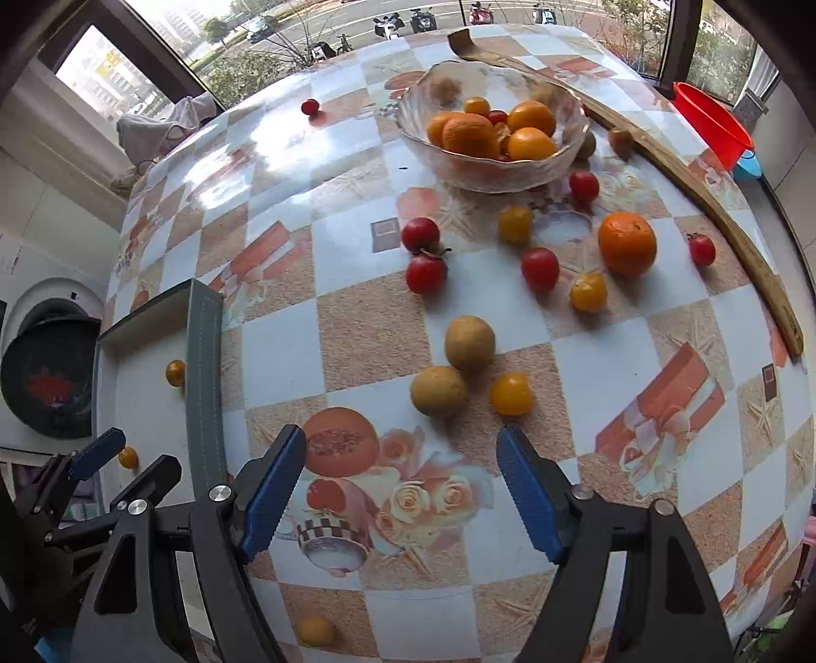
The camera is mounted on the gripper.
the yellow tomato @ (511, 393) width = 2.1 cm.
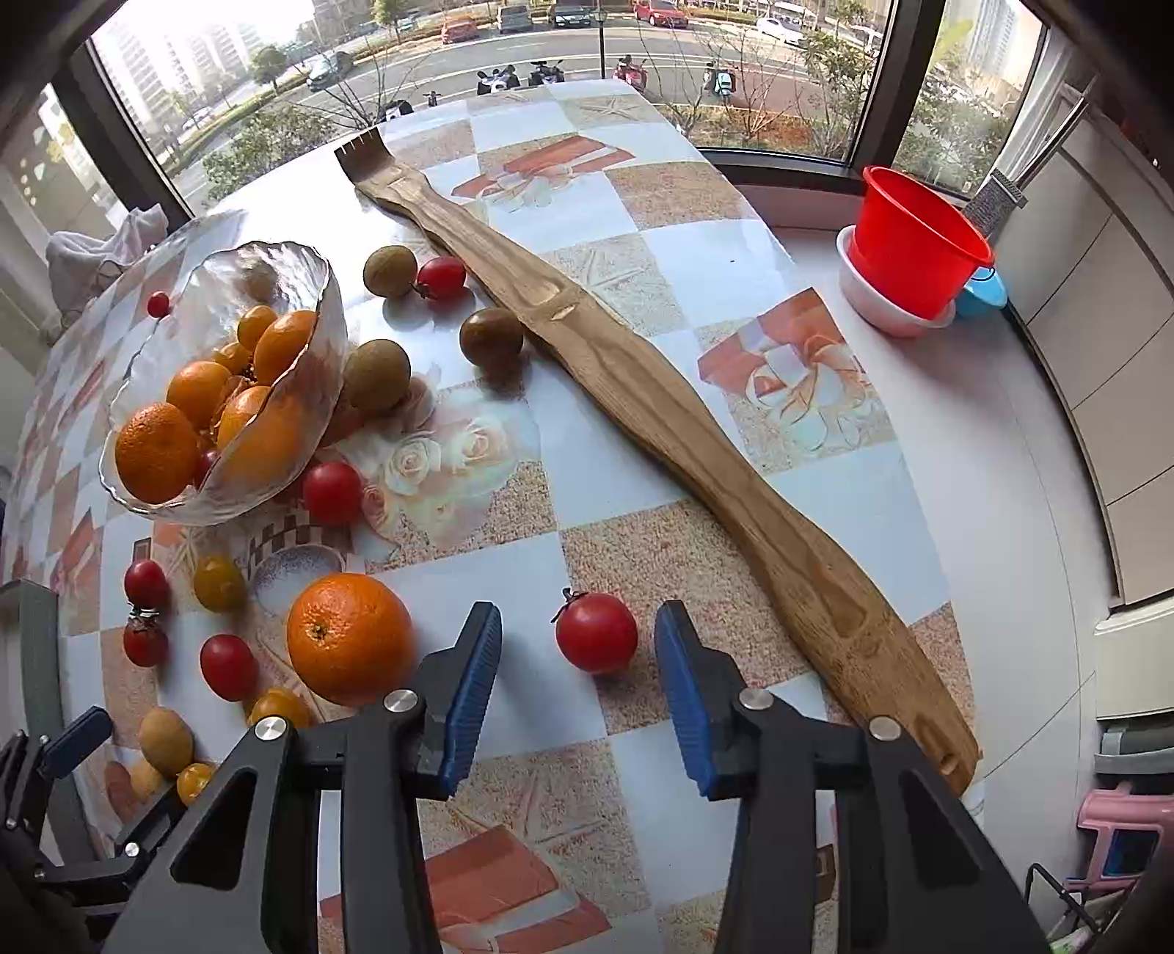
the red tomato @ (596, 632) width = 2.2 cm.
